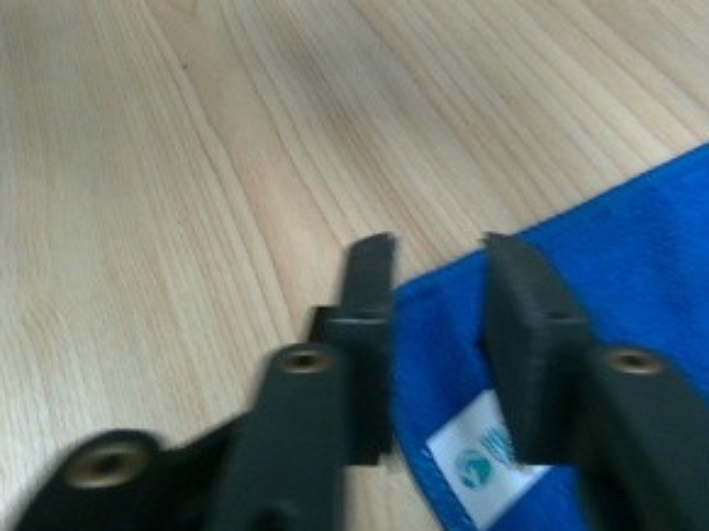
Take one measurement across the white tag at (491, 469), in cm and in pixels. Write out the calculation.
Physical size ≈ 2.1 cm
Edges: (455, 418), (512, 499)
Size in the image = sqrt((512 - 455)^2 + (499 - 418)^2) = 99 px
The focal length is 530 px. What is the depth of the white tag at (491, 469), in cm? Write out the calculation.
Depth = focal length * physical size / size in the image = 530 * 2.1 / 99 = 11.2 cm
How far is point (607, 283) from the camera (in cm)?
13.8
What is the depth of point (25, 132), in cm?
17.6
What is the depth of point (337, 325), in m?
0.075
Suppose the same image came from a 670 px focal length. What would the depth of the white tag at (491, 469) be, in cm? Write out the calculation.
Depth = focal length * physical size / size in the image = 670 * 2.1 / 99 = 14.2 cm
